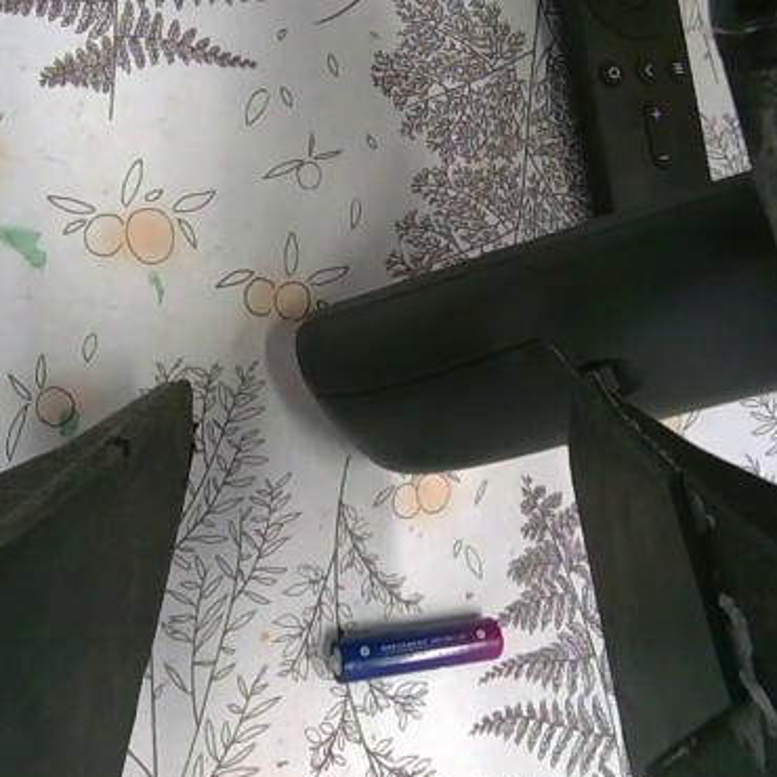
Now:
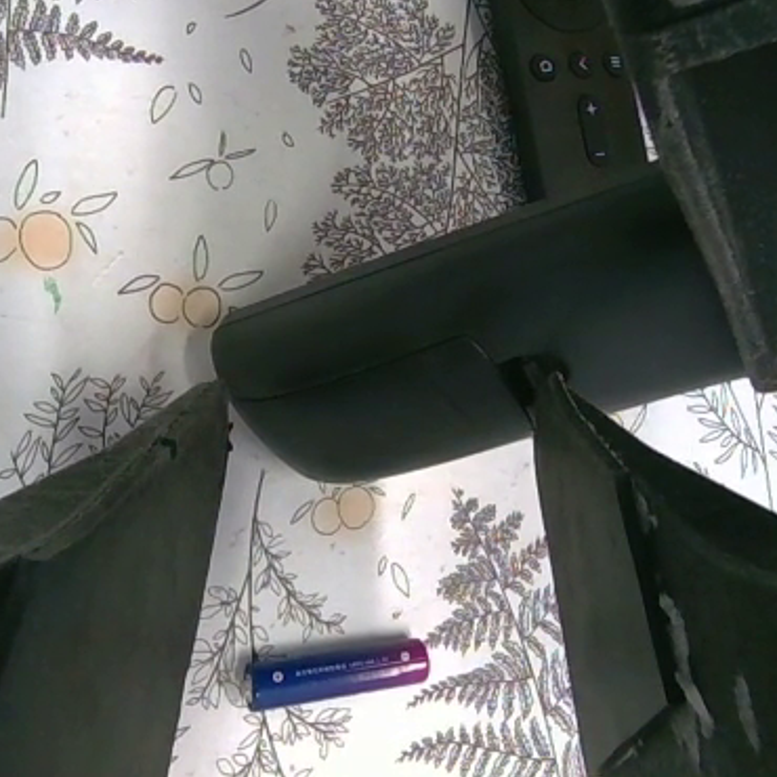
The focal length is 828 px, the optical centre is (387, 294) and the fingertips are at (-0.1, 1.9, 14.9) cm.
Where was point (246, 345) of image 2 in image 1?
[330, 341]
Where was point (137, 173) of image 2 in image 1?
[233, 172]
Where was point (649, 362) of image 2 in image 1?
[721, 367]
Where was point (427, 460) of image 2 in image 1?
[496, 452]
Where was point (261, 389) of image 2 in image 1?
[342, 384]
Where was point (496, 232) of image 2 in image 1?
[578, 240]
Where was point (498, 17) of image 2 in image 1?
[567, 25]
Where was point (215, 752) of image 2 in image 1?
[303, 722]
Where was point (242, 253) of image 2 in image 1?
[329, 249]
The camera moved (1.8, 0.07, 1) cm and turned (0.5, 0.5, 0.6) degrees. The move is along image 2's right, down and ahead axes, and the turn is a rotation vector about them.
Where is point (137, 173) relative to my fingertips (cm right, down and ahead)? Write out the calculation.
In image 1: (233, 172)
Lens distortion: small
Corrected for the turn = (233, 172) rotated by (-0.5, -0.5, -0.6) degrees = (224, 181)
Shift in x = 224 - 137 = 87 px
Pixels from centre = 224 - 387 = -163 px
Depth = (focal length · move right - pixels from centre · move ahead) / shift = (828 · 1.8 - (-163) · 1) / 87 = (1490.4 - (-163)) / 87 = 1653.4 / 87 = 19.0 cm
Right of the camera = (x - centre x) · depth / focal length = (137 - 387) · 19.0 / 828 = -5.7 cm
Down from the camera = (y - centre y) · depth / focal length = (173 - 294) · 19.0 / 828 = -2.8 cm
From the fingertips = (right, down, depth) - fingertips = (-5.7, -2.8, 19.0) - (-0.1, 1.9, 14.9) = (-5.6, -4.7, 4.1) cm
Between the fingers? no
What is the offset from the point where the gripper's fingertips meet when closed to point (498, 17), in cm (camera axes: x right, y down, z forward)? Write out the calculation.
In image 1: (567, 25)
Lens distortion: small
Corrected for the turn = (567, 25) rotated by (-0.5, -0.5, -0.6) degrees = (556, 32)
Shift in x = 556 - 498 = 58 px
Pixels from centre = 556 - 387 = 169 px
Depth = (focal length · move right - pixels from centre · move ahead) / shift = (828 · 1.8 - 169 · 1) / 58 = (1490.4 - 169) / 58 = 1321.4 / 58 = 22.8 cm
Right of the camera = (x - centre x) · depth / focal length = (498 - 387) · 22.8 / 828 = 3.1 cm
Down from the camera = (y - centre y) · depth / focal length = (17 - 294) · 22.8 / 828 = -7.6 cm
From the fingertips = (right, down, depth) - fingertips = (3.1, -7.6, 22.8) - (-0.1, 1.9, 14.9) = (3.2, -9.5, 7.9) cm
Between the fingers? no
